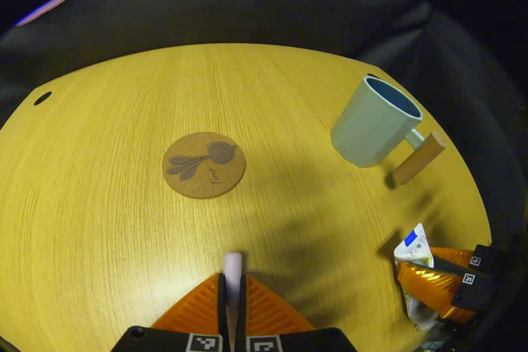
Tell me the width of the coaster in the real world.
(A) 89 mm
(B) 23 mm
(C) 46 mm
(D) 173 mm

A

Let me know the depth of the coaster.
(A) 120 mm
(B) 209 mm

B

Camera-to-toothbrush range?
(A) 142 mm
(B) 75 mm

A

